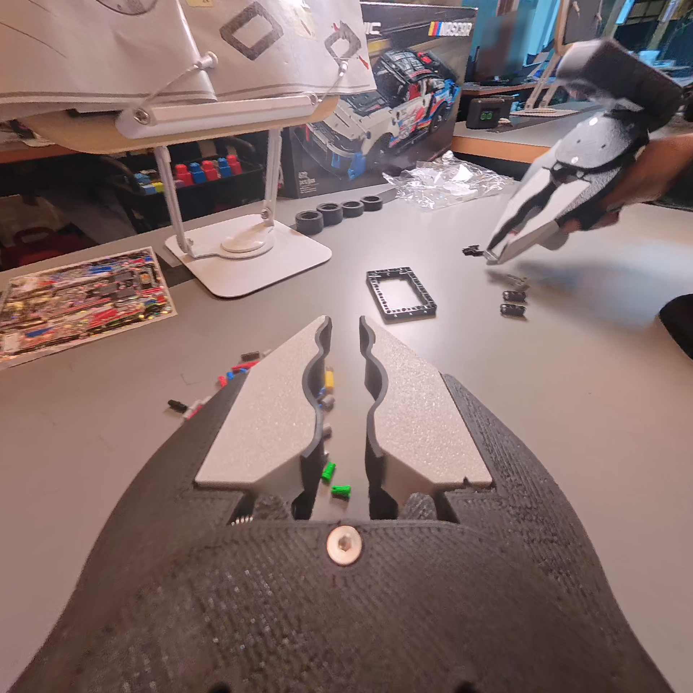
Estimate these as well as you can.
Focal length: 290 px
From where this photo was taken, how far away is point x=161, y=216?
80.7cm
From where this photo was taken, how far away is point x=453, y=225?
47.4cm
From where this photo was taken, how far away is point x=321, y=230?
46.1cm
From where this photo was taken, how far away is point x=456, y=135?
69.7cm
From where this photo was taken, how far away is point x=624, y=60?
23.0cm
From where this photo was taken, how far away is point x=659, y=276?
34.7cm
